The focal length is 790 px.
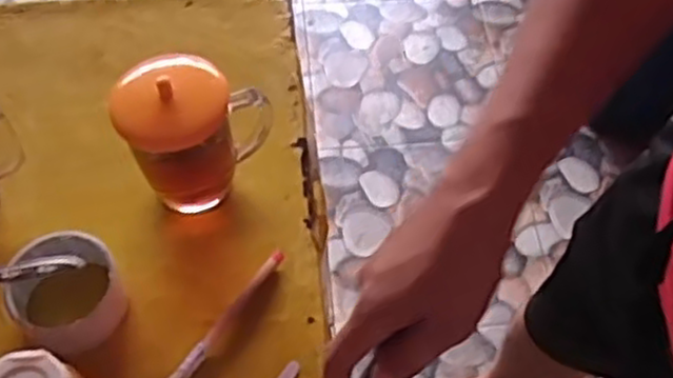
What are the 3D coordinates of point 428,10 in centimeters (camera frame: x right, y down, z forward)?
(20.6, -40.1, 177.5)

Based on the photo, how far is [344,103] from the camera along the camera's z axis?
1.625 m

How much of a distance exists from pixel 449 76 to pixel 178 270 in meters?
1.123

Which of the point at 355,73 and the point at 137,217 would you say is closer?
the point at 137,217

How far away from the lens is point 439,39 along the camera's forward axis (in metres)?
1.719

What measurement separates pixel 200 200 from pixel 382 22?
118.9cm

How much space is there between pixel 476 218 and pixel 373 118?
3.962 ft

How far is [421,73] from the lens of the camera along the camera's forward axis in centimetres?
167.0

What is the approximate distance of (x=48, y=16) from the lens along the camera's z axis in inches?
30.62

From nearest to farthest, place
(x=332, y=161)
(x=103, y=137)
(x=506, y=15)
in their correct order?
(x=103, y=137) < (x=332, y=161) < (x=506, y=15)

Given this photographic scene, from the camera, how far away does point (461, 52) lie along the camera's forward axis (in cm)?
169.5

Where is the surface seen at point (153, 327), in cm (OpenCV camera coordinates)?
(-14.2, 10.8, 61.8)

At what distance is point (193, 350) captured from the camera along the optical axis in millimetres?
589

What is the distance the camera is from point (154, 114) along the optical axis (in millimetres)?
587

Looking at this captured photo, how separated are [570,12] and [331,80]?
1.260m

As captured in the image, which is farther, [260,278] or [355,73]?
[355,73]

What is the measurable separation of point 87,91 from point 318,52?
0.998 m

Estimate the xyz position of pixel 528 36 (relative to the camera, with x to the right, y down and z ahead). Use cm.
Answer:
(10.2, -8.1, 42.0)

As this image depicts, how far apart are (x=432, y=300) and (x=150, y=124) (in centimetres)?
26.9

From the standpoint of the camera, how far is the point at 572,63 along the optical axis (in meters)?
0.413

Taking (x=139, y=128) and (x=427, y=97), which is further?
(x=427, y=97)

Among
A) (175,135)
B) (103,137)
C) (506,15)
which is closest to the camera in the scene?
(175,135)

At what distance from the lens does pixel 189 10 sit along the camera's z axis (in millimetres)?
783
